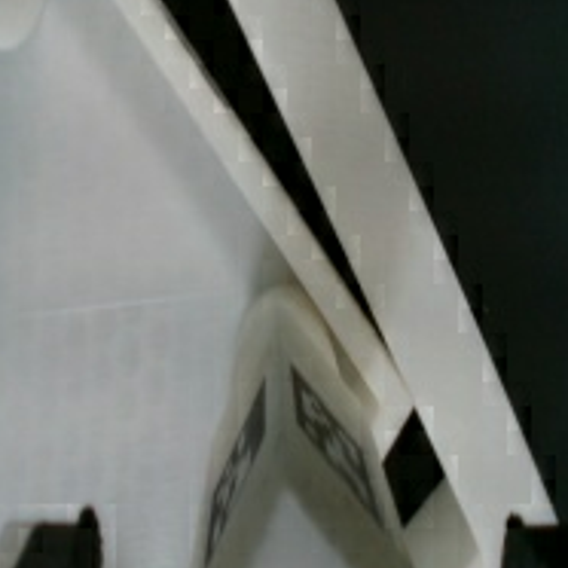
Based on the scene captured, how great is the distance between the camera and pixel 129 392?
0.16m

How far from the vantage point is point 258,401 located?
9.9cm

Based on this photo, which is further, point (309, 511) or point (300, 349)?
point (300, 349)

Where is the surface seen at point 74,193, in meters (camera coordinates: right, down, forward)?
(-0.068, -0.016, 0.154)

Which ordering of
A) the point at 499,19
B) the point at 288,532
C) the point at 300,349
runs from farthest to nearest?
the point at 499,19 → the point at 300,349 → the point at 288,532

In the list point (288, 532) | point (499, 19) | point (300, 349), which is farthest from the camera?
point (499, 19)

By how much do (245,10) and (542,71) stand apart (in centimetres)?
9.5

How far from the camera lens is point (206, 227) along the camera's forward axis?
0.511 ft

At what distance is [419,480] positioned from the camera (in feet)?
0.55

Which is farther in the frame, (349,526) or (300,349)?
(300,349)

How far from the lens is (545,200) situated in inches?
6.27

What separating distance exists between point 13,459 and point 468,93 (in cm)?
16.6

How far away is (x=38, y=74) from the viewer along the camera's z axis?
151 mm

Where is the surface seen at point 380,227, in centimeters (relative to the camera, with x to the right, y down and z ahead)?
(2.6, -0.8, 12.9)

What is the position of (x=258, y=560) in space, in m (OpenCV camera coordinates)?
(-0.004, 0.022, 0.067)

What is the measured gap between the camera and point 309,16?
0.12 meters

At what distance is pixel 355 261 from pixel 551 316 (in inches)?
3.03

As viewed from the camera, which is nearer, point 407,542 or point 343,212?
point 343,212

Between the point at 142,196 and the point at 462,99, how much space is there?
103 millimetres

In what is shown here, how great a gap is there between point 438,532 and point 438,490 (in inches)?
0.45

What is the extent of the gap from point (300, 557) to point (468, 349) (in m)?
0.08

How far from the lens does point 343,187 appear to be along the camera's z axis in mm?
128

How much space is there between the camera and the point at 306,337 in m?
0.13
